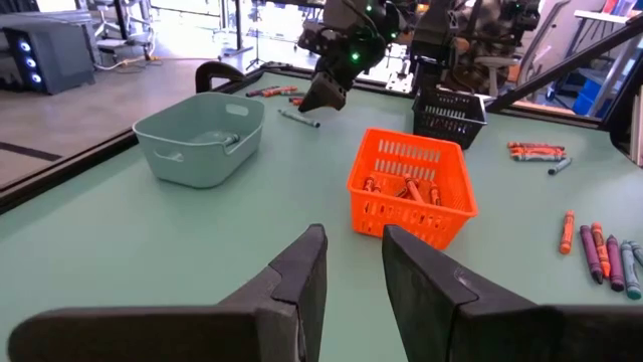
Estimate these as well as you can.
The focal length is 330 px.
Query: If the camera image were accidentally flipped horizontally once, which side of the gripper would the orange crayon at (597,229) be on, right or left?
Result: Left.
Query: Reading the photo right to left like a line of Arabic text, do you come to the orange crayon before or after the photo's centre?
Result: Before.
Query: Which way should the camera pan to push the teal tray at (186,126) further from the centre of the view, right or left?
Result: Right.
